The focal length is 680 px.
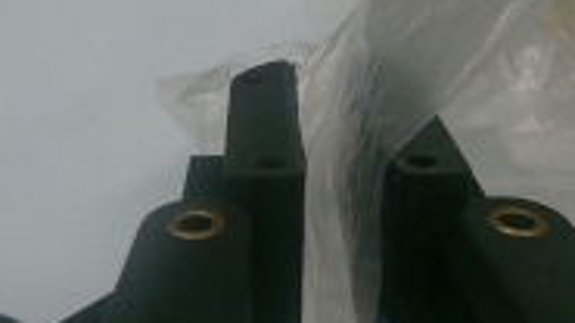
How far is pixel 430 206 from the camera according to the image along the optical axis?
0.272 ft

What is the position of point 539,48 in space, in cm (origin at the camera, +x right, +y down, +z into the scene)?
(8.5, -3.8, 22.8)

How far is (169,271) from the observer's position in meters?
0.069

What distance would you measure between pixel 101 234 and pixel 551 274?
0.185m

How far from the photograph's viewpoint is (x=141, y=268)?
69 millimetres

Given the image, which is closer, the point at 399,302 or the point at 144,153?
the point at 399,302

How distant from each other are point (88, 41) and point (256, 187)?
225mm

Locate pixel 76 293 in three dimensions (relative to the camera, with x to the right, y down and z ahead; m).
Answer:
(-0.068, 0.043, 0.217)

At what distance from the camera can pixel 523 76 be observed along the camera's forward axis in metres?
0.221

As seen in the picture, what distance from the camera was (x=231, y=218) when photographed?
3.06 inches

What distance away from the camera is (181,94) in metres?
0.250

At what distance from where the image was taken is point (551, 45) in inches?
9.03

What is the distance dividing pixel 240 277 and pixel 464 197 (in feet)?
0.102

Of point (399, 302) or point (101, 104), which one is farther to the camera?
point (101, 104)

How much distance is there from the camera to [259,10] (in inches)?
10.99

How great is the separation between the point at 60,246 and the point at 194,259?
17.2 centimetres

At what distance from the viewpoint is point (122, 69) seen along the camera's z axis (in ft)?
0.892

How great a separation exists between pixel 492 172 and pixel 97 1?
0.624 feet

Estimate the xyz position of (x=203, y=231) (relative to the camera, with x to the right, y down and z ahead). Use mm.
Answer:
(-10, 8, 77)
